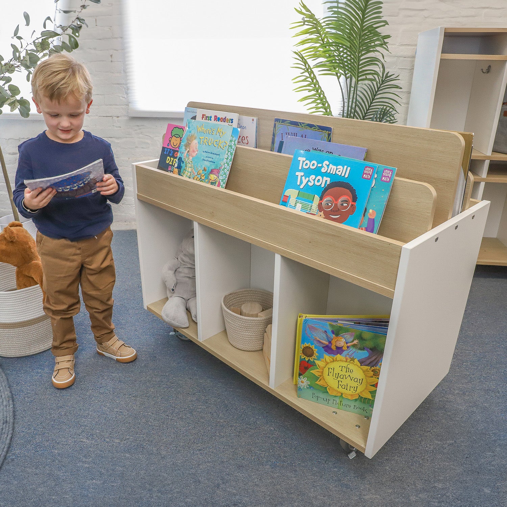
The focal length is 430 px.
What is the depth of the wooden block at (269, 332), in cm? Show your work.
Opposite edges: (270, 324), (270, 339)
Physical span ~ 4.9 cm
Span in pixels = 339 - 324 = 15 px
Depth = focal length * physical span / span in pixels = 430 * 4.9 / 15 = 140.5 cm
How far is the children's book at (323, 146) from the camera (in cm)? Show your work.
Opposite edges: (279, 144), (365, 155)
Physical span ~ 23.9 cm
Span in pixels = sqrt((365 - 279)**2 + (155 - 144)**2) = 87 px
Depth = focal length * physical span / span in pixels = 430 * 23.9 / 87 = 118.1 cm
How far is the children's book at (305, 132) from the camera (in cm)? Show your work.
Opposite edges: (272, 133), (330, 140)
Physical span ~ 17.7 cm
Span in pixels = sqrt((330 - 272)**2 + (140 - 133)**2) = 58 px
Depth = focal length * physical span / span in pixels = 430 * 17.7 / 58 = 131.2 cm
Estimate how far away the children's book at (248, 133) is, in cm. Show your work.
Opposite edges: (248, 116), (246, 146)
Physical span ~ 10.0 cm
Span in pixels = sqrt((248 - 246)**2 + (146 - 116)**2) = 30 px
Depth = focal length * physical span / span in pixels = 430 * 10.0 / 30 = 143.3 cm
